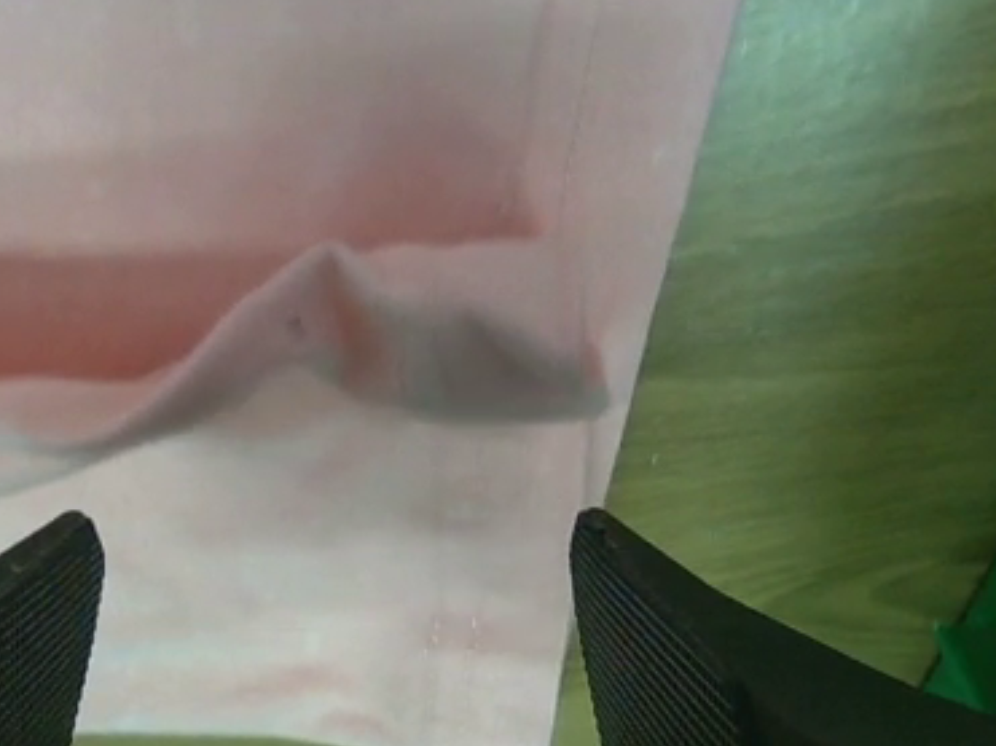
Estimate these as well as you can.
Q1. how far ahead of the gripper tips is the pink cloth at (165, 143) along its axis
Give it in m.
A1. 0.040

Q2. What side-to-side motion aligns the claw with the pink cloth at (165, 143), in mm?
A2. 22 left

